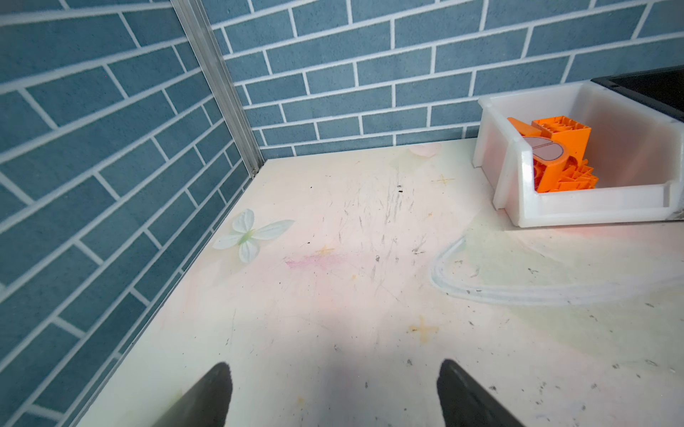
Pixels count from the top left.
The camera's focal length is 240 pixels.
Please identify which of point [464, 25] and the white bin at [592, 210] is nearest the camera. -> The white bin at [592, 210]
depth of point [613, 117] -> 25.5 centimetres
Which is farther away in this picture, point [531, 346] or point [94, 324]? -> Point [94, 324]
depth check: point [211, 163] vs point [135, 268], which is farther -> Point [211, 163]
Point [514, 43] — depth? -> 34.4 centimetres
